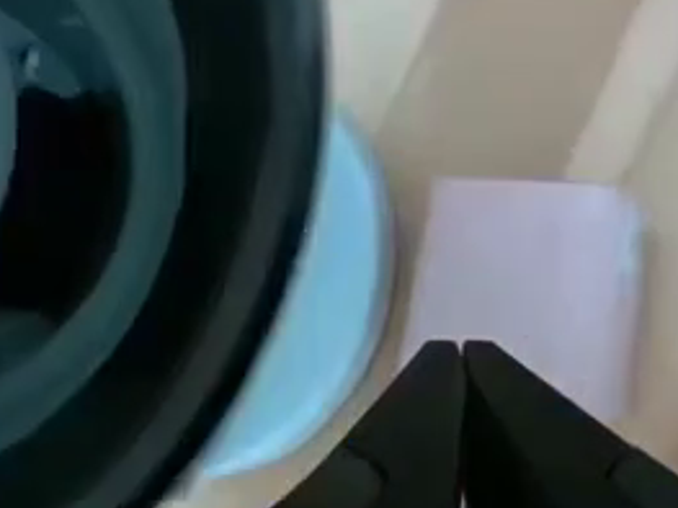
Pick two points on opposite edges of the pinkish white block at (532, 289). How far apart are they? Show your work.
Physical size ≈ 4.3 cm
Opposite edges: (417, 269), (640, 309)
Size in pixels = √((640 - 417)² + (309 - 269)²) = 227 px
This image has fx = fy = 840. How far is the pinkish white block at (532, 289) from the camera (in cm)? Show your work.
Distance from the camera = focal length · physical size / size in pixels = 840 · 4.3 / 227 = 15.9 cm
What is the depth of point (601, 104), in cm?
18.4
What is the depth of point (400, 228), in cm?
20.0
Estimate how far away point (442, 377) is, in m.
0.091
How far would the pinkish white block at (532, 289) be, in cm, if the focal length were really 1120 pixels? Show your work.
Distance from the camera = focal length · physical size / size in pixels = 1120 · 4.3 / 227 = 21.2 cm
